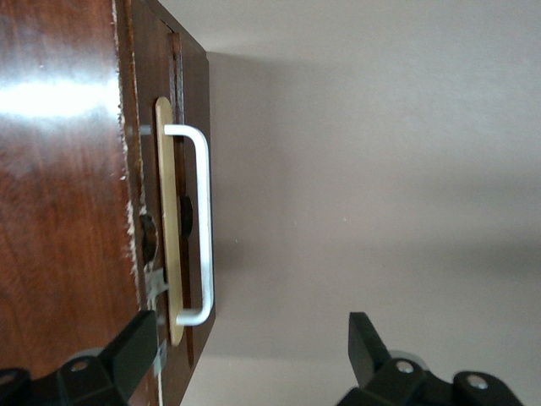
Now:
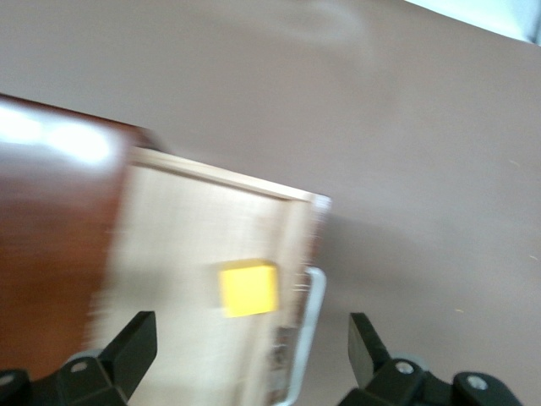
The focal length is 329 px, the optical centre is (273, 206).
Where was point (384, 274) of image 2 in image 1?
[506, 144]
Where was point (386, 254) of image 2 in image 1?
[508, 115]
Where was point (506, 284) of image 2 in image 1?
out of view
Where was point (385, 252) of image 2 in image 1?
[505, 113]
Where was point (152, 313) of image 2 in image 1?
on the gripper
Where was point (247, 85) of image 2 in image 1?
out of view
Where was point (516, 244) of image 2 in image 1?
out of view
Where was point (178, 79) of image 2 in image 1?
out of view
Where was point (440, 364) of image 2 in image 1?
out of view
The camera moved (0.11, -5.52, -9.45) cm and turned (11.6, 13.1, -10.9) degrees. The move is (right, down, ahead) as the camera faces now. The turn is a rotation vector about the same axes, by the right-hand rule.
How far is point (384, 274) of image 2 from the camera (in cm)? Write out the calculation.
Same point in image 1: (506, 144)
Lens distortion: small
Corrected for the turn = (506, 144) rotated by (-11.6, -13.1, 10.9) degrees = (407, 247)
Shift in y = 247 − 274 = -27 px
Pixels from centre = 247 − 206 = 41 px
Depth = (focal length × move down − pixels from centre × move ahead) ÷ shift = (329 × (-5.52) − 41 × (-9.45)) ÷ (-27) = (-1816.08 − (-387.45)) ÷ (-27) = -1428.63 ÷ (-27) = 52.9 cm
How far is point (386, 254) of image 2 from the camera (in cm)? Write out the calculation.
Same point in image 1: (508, 115)
Lens distortion: small
Corrected for the turn = (508, 115) rotated by (-11.6, -13.1, 10.9) degrees = (411, 223)
Shift in y = 223 − 254 = -31 px
Pixels from centre = 223 − 206 = 17 px
Depth = (focal length × move down − pixels from centre × move ahead) ÷ shift = (329 × (-5.52) − 17 × (-9.45)) ÷ (-31) = (-1816.08 − (-160.65)) ÷ (-31) = -1655.43 ÷ (-31) = 53.4 cm
